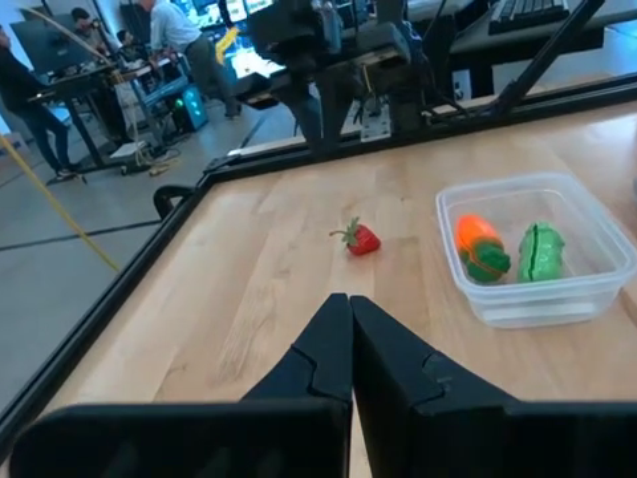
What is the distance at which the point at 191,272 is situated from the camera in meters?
0.529

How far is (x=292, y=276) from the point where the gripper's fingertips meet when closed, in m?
0.358

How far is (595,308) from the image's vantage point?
0.980 feet

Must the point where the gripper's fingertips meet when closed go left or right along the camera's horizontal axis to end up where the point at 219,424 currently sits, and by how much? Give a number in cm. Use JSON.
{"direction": "left", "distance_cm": 1.7}

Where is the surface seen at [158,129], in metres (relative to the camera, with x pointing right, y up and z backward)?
(-1.612, 1.101, -4.297)

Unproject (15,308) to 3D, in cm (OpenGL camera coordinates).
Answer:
(-172.2, -39.6, -239.0)

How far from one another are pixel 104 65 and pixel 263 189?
3991 millimetres

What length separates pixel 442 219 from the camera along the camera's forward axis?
394 mm

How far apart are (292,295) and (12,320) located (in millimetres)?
2494

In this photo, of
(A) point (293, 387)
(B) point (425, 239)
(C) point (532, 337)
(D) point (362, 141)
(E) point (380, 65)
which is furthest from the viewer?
(D) point (362, 141)

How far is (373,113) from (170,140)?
428.2 centimetres

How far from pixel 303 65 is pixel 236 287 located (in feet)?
0.786

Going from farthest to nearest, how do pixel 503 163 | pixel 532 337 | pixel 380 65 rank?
pixel 503 163 > pixel 380 65 > pixel 532 337

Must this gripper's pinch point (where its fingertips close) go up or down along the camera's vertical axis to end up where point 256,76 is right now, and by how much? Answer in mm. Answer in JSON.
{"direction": "up", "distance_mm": 180}

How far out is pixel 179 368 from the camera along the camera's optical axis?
386 millimetres

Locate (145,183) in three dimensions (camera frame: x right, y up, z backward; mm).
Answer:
(-1523, 483, -3746)

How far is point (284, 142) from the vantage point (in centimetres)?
83.3

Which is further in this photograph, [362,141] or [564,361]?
[362,141]

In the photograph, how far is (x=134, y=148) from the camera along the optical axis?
425.4 centimetres

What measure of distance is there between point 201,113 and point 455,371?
493.0cm

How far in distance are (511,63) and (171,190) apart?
780mm

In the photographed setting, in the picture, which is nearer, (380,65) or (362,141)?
(380,65)

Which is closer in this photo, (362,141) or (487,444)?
(487,444)

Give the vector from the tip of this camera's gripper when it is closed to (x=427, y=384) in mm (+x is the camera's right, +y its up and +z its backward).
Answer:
(7, -2, 46)

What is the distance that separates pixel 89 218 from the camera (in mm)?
3345

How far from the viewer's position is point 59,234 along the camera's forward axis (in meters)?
3.230

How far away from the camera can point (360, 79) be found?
427mm
